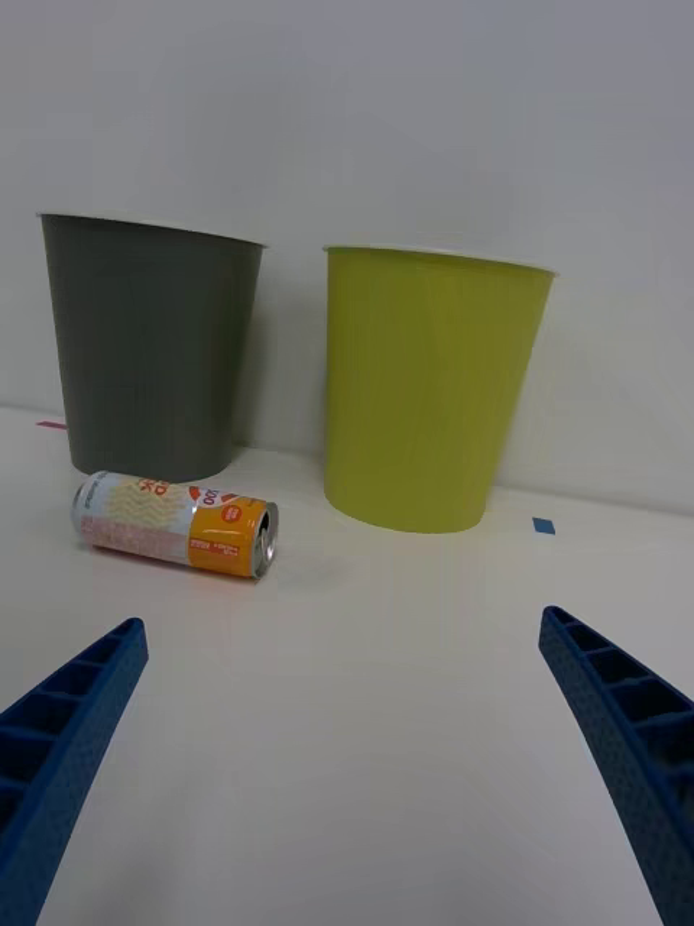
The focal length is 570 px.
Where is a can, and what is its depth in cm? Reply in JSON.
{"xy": [188, 525], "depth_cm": 37.0}
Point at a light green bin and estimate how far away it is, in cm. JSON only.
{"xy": [425, 381], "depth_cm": 45.2}
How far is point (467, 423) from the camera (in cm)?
47.0
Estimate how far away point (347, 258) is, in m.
0.45
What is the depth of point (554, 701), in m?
0.30
